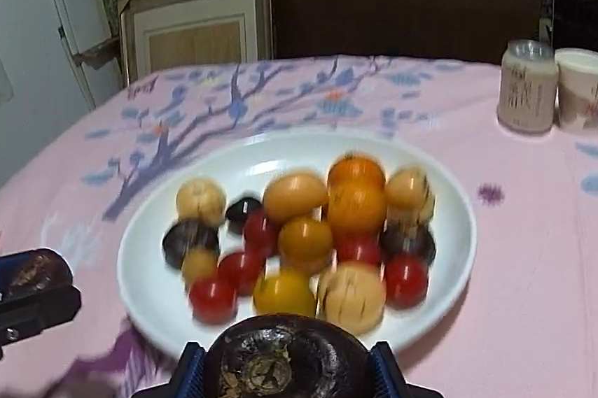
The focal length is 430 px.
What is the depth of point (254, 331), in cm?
11.6
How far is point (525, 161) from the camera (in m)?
0.375
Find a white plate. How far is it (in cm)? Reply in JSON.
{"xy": [152, 290], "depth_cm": 29.3}
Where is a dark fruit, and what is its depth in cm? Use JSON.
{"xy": [288, 381], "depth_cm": 10.6}
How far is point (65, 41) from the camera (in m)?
1.316
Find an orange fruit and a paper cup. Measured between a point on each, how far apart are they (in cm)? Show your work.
Orange fruit: at (358, 205), depth ≈ 28.9 cm
Paper cup: at (584, 72), depth ≈ 34.4 cm
Gap across the image ≈ 30.0 cm
Depth gap = 34.4 - 28.9 = 5.5 cm
Distance = √(gap across the image² + depth gap²) = √(30.0² + 5.5²) = 30.5 cm
